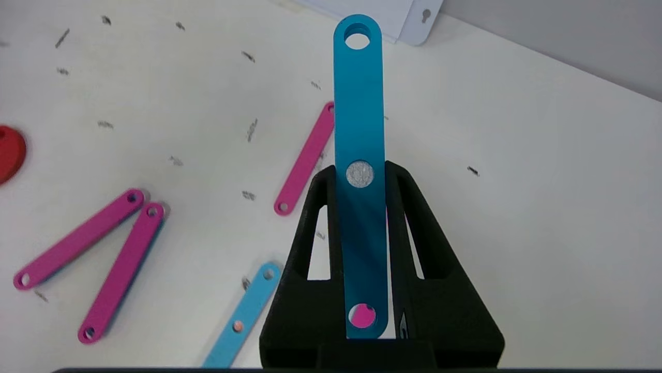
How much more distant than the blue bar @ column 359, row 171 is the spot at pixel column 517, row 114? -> Approximately 22.3 centimetres
